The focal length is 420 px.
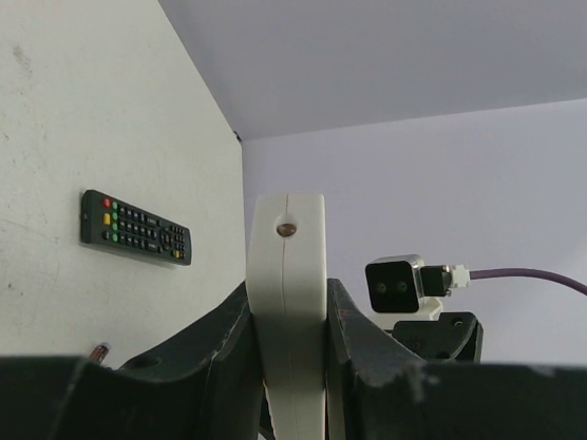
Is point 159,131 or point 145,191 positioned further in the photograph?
point 159,131

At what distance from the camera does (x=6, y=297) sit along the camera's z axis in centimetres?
26.9

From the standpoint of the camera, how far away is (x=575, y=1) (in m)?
0.676

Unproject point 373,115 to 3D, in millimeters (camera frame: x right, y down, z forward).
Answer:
(183, -238, 951)

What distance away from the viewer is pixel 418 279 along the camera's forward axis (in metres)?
0.314

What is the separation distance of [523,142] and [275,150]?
0.563 m

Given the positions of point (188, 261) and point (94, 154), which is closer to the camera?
point (94, 154)

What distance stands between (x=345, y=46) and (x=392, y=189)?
0.323m

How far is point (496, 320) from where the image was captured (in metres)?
0.803

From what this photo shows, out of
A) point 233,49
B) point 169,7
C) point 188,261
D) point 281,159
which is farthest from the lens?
point 281,159

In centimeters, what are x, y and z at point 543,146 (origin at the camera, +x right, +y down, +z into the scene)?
(55.4, -16.4, 90.0)

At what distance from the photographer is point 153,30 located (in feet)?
1.817

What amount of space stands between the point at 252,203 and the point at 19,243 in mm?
683

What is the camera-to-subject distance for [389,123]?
97.2 centimetres

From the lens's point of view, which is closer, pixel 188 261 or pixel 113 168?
pixel 113 168

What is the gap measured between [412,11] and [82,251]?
0.616 meters

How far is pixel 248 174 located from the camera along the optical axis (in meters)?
0.985

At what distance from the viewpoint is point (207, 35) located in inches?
27.21

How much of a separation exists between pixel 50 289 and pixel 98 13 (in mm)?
285

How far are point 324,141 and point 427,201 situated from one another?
0.273 metres

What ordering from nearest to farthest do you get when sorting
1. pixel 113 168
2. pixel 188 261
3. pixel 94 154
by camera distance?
pixel 94 154, pixel 113 168, pixel 188 261

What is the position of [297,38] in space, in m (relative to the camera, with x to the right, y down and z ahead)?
(0.007, -0.309, 0.718)

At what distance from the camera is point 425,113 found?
3.128 ft
